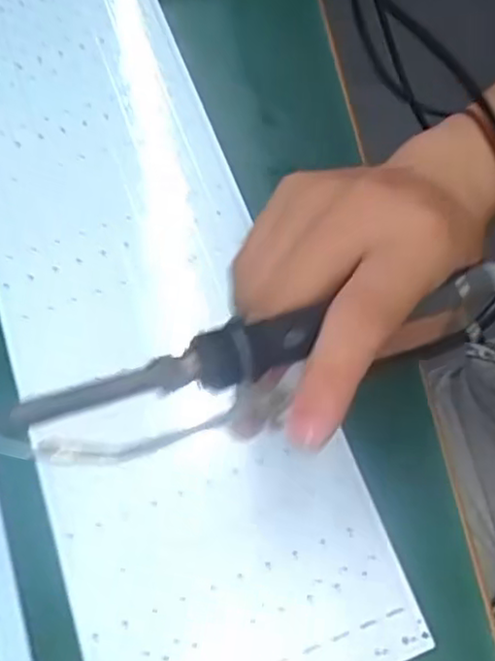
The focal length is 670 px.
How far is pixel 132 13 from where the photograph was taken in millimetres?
380

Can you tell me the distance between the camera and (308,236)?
246mm

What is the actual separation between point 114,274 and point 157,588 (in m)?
0.142

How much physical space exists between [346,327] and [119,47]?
9.67 inches

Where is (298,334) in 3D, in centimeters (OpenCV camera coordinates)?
(1.7, 0.1, 22.1)

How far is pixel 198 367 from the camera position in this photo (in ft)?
0.709

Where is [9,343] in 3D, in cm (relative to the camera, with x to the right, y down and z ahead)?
(-11.1, 0.5, 31.9)

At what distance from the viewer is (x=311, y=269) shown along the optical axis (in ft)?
0.783

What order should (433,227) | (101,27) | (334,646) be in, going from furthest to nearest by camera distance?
(101,27)
(334,646)
(433,227)

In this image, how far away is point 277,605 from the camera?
0.924 ft

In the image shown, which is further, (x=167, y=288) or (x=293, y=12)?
(x=293, y=12)

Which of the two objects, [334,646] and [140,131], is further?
[140,131]

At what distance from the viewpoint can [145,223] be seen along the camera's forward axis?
33.5 cm

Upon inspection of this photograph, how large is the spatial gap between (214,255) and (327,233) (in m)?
0.098

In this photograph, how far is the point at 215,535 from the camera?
0.950 feet

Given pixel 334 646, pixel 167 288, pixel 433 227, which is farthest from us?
pixel 167 288

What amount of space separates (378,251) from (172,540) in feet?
0.491

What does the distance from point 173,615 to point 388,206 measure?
182mm

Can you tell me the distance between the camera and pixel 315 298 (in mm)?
233

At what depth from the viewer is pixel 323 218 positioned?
24.6 centimetres

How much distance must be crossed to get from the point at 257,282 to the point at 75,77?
191 mm

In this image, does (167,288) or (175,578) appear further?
(167,288)

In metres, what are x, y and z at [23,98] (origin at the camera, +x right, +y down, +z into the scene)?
(-0.122, -0.127, 0.361)
